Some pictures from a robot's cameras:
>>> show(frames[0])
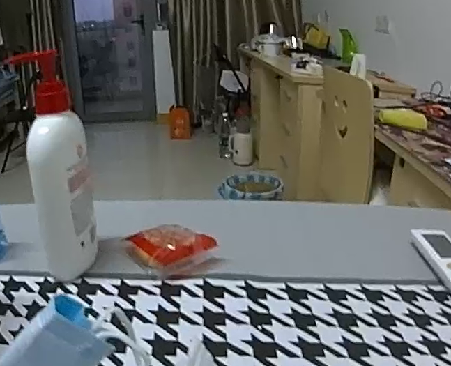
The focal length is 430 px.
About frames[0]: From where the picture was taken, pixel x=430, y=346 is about 29.5 cm away.
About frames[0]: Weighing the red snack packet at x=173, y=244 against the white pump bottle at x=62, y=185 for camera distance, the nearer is the white pump bottle.
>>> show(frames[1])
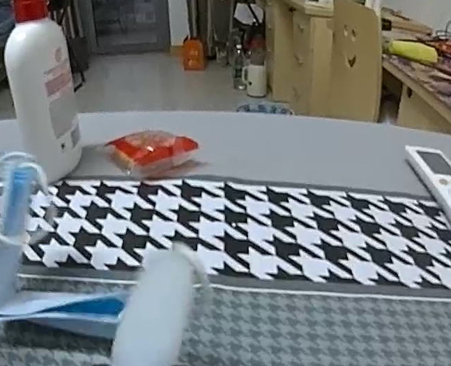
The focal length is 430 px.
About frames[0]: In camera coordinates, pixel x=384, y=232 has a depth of 46.7 cm.
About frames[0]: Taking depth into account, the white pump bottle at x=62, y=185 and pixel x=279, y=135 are 190.0 cm apart.
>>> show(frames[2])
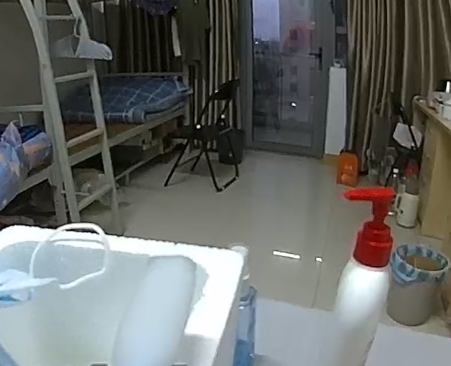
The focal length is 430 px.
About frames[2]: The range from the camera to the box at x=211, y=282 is 22.6 cm.
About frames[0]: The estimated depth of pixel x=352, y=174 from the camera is 110.6 cm.
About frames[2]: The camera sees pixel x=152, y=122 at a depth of 314.3 cm.
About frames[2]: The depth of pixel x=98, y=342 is 26.1 cm.
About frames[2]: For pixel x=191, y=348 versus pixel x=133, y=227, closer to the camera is pixel x=191, y=348.
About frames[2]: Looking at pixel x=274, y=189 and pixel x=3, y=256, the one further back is pixel x=274, y=189.
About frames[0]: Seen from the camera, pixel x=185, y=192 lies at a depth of 242.2 cm.
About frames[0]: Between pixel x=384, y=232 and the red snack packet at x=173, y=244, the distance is 24.9 cm.
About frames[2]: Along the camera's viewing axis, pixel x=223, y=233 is 236.2 cm out.
